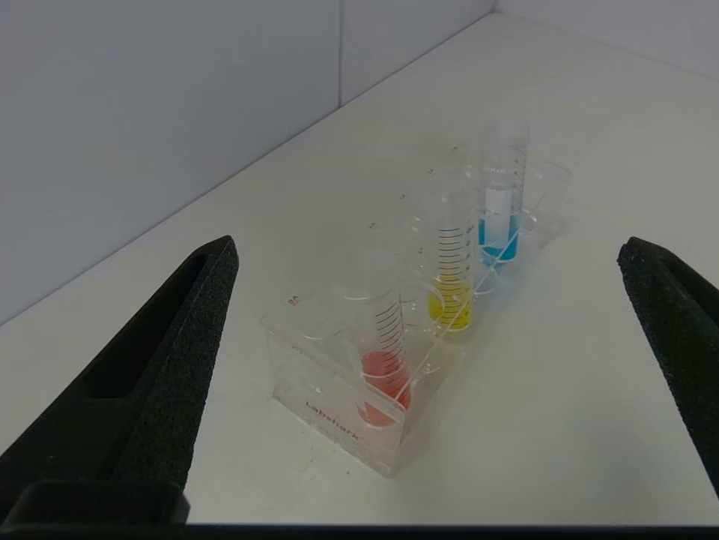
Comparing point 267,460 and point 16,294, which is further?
point 16,294

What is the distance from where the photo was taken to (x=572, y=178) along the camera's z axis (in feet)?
1.54

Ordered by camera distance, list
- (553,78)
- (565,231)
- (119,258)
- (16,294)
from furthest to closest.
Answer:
(553,78) > (565,231) > (119,258) > (16,294)

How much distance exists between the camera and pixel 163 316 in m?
0.09

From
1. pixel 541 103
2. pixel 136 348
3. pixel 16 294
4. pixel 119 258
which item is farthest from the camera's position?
pixel 541 103

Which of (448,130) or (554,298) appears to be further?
(448,130)

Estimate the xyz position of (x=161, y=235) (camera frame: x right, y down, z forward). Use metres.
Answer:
(-0.159, -0.028, 0.400)

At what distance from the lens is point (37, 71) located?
28.3 cm

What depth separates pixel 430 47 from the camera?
656 mm

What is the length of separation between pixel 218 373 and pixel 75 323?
11.0 cm

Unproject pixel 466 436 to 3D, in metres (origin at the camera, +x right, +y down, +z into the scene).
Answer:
(0.066, 0.101, 0.290)

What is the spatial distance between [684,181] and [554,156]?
0.437 feet

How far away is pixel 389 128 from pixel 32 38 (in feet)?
1.07

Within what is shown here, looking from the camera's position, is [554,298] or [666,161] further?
[666,161]

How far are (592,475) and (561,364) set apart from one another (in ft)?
0.24

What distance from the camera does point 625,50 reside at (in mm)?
686

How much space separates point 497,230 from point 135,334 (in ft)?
0.91

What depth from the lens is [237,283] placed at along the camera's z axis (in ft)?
1.21

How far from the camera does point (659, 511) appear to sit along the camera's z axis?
26.2 centimetres

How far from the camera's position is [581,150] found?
50.3 centimetres

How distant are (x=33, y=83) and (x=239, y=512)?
0.27 meters

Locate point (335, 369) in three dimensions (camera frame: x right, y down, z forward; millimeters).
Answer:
(-11, 47, 233)

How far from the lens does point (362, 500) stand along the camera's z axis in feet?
0.87
